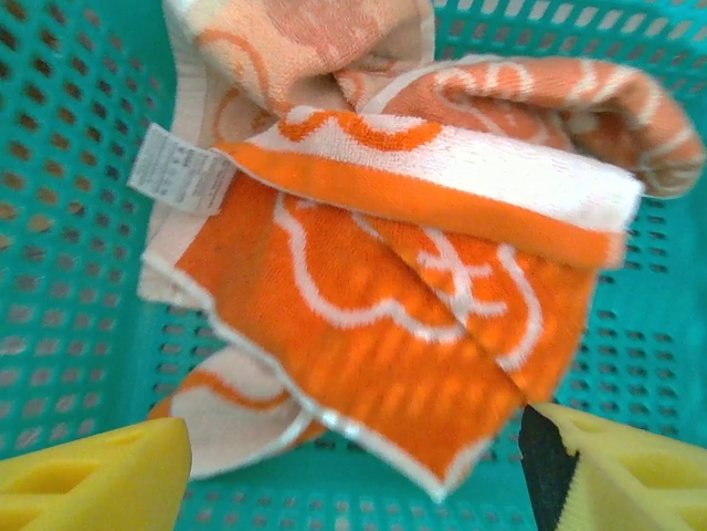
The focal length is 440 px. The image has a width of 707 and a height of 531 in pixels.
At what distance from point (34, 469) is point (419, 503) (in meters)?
0.155

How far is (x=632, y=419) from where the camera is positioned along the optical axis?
0.209 m

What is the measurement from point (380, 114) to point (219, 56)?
81 millimetres

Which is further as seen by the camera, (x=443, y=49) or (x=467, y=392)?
(x=443, y=49)

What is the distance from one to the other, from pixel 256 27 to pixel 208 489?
192mm

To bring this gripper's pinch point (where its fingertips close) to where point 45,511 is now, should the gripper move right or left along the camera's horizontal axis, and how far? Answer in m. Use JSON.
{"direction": "left", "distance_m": 0.042}

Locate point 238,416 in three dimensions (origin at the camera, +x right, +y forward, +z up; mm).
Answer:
(-46, 180, -62)

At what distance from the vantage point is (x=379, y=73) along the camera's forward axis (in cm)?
18.6

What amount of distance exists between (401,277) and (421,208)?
0.095ft

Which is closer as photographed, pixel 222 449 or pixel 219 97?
pixel 222 449

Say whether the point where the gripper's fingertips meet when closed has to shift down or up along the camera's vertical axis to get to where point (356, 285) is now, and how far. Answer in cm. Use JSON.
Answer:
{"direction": "up", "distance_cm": 2.7}

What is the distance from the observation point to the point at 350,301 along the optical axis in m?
0.170

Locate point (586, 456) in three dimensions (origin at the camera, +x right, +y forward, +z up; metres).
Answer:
(0.038, 0.069, -0.030)

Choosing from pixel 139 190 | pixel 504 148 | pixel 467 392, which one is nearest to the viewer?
pixel 504 148

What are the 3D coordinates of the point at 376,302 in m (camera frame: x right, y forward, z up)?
(0.011, 0.170, -0.014)

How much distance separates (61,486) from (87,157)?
137mm

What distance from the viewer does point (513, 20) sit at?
0.619 ft

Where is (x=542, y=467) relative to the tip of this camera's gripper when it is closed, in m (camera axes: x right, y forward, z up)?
(0.037, -0.010, -0.004)

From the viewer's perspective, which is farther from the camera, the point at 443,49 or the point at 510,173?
the point at 443,49

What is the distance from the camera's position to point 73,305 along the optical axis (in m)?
0.166

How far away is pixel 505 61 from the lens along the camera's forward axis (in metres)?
0.158

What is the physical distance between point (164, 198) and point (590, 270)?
0.175 m

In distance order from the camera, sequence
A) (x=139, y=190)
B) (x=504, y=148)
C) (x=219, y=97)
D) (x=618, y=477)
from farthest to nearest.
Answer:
(x=219, y=97) > (x=139, y=190) > (x=504, y=148) > (x=618, y=477)

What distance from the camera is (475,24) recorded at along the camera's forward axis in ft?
0.627

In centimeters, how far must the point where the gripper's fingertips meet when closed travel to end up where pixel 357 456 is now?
11.6

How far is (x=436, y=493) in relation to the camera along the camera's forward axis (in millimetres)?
171

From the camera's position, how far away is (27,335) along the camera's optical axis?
0.483 ft
